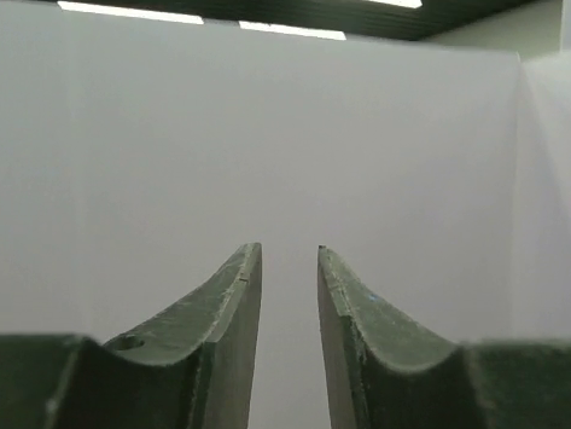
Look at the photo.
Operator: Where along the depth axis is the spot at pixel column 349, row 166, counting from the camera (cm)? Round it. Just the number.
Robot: 78
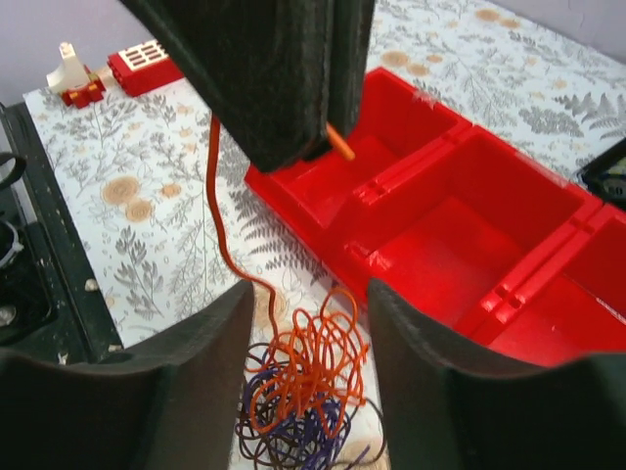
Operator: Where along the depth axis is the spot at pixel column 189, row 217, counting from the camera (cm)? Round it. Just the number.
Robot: 39
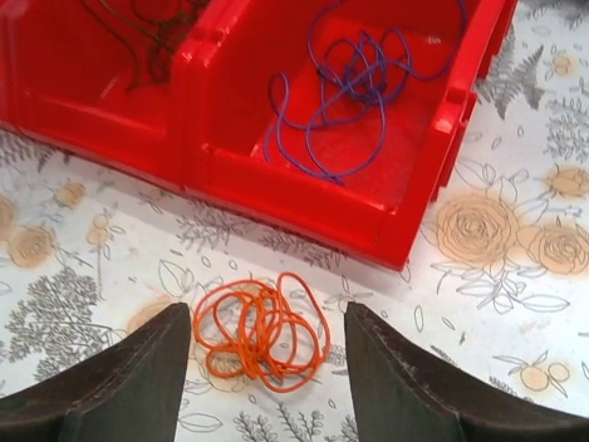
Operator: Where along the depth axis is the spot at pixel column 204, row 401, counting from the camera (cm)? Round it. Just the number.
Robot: 23
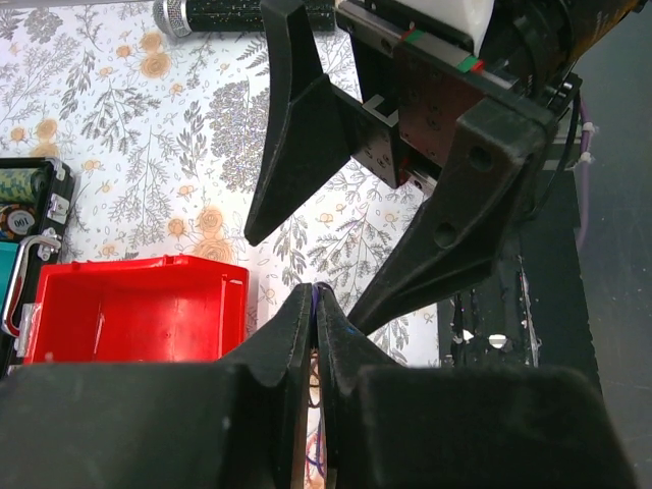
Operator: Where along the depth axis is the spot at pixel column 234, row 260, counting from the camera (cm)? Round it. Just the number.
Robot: 43
